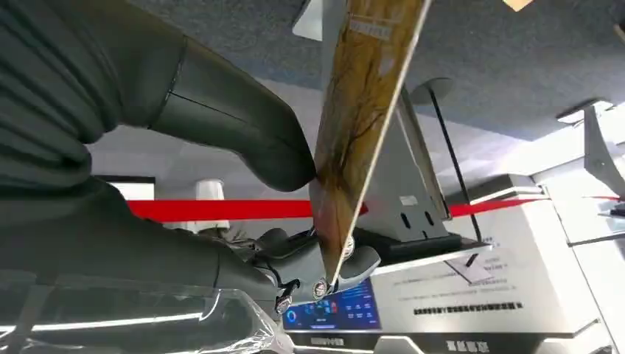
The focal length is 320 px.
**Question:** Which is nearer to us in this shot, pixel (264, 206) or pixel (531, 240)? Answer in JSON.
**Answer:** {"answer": "pixel (264, 206)"}

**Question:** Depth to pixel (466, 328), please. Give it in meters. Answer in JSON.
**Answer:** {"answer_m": 4.81}

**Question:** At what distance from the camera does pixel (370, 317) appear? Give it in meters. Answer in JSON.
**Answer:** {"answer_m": 6.20}

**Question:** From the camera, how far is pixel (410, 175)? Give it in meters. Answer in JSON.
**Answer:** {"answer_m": 1.01}

